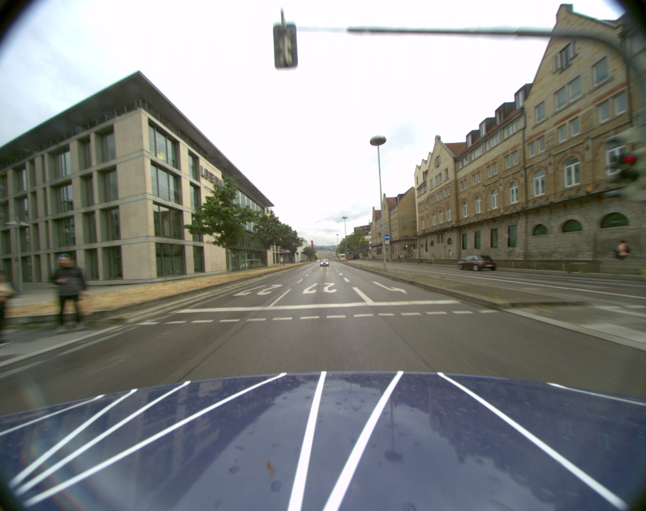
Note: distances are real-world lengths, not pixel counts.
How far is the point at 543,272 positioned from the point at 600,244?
476 cm

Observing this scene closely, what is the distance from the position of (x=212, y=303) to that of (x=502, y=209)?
103 ft

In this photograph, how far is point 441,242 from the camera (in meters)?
39.3

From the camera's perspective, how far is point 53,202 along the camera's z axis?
82.0 feet

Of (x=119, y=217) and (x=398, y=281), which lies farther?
(x=119, y=217)

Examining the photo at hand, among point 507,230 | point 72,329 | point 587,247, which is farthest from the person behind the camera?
point 507,230

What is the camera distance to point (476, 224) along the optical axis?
101ft

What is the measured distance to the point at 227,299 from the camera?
10.2 meters

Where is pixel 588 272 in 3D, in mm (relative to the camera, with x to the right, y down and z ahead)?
(16831, 888, 14445)

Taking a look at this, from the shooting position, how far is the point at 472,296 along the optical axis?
7.86 meters

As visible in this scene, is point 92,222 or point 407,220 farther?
point 407,220

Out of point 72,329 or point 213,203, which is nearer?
point 72,329

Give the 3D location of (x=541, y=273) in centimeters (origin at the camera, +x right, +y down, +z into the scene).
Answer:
(1612, 117, 1684)

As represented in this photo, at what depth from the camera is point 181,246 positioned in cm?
2404

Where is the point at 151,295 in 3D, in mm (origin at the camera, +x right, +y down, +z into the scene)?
(-6919, 1489, 9096)

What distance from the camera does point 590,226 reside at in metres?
17.6

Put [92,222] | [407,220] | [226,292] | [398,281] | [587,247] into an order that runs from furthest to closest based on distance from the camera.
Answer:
[407,220] > [92,222] > [587,247] > [398,281] > [226,292]

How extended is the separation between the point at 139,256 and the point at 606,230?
120 ft

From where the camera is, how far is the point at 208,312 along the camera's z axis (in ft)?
25.2

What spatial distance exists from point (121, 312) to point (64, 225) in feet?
101

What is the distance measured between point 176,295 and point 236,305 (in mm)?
2706

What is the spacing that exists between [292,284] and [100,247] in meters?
20.6

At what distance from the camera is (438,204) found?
131 feet
